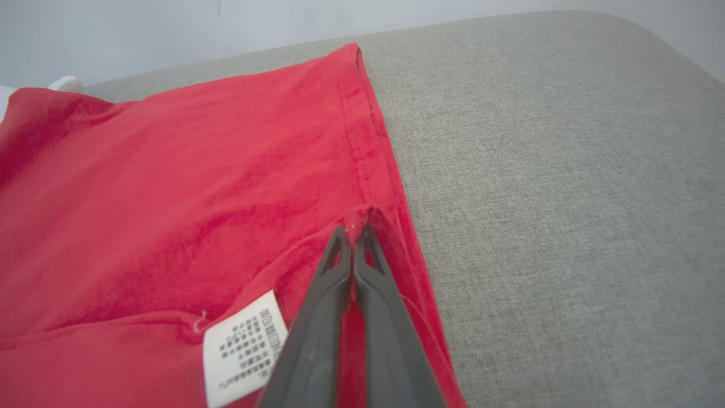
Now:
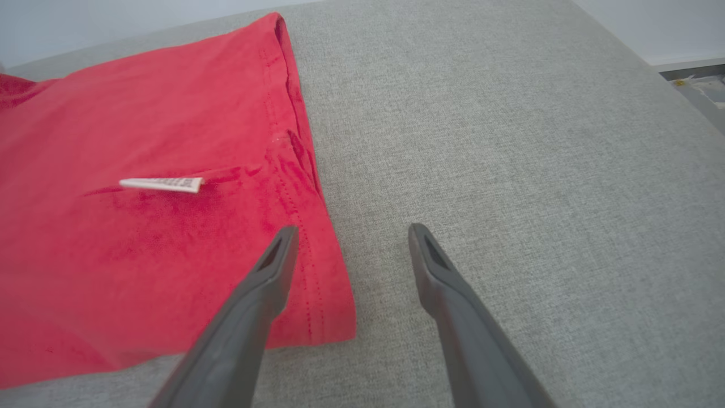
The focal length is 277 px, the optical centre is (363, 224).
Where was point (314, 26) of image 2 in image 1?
[389, 57]
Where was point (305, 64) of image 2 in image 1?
[384, 96]
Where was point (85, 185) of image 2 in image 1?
[159, 215]
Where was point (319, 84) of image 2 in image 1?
[402, 119]
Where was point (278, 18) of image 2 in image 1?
[357, 49]
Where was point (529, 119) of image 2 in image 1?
[641, 166]
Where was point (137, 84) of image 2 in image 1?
[212, 110]
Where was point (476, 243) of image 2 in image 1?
[602, 314]
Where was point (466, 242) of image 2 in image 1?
[591, 311]
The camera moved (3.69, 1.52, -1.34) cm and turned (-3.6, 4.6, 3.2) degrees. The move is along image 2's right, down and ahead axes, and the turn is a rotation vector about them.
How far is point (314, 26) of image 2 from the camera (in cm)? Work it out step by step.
Same point in image 1: (389, 57)
Lens distortion: small
With the camera's turn undone = (389, 57) rotated by (3.6, -4.6, -3.2) degrees = (357, 32)
Disparity in x = 357 - 314 = 43 px
Pixels from centre = 357 - 363 = -6 px
Depth = (focal length · move right - pixels from centre · move ahead) / disparity = (277 · 3.69 - (-6) · (-1.34)) / 43 = (1022.13 - 8.04) / 43 = 1014.09 / 43 = 23.6 cm
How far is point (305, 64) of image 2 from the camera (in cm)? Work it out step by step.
Same point in image 1: (384, 96)
Lens distortion: small
With the camera's turn undone = (384, 96) rotated by (3.6, -4.6, -3.2) degrees = (354, 74)
Disparity in x = 354 - 305 = 49 px
Pixels from centre = 354 - 363 = -9 px
Depth = (focal length · move right - pixels from centre · move ahead) / disparity = (277 · 3.69 - (-9) · (-1.34)) / 49 = (1022.13 - 12.06) / 49 = 1010.07 / 49 = 20.6 cm
